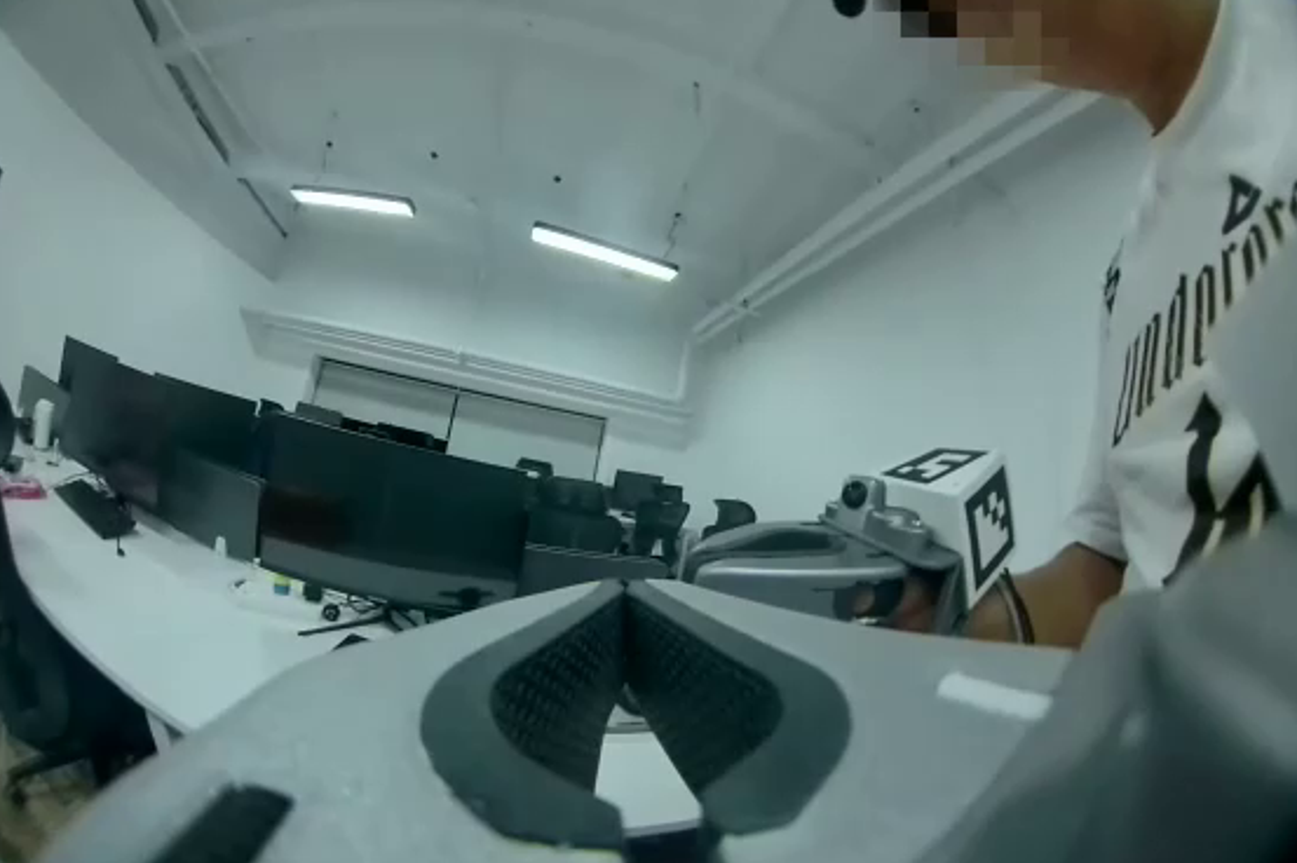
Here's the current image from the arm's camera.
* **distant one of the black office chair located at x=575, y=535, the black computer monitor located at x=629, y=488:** The black computer monitor
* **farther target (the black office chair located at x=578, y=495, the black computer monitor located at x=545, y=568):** The black office chair
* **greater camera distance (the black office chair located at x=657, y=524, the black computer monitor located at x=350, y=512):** The black office chair
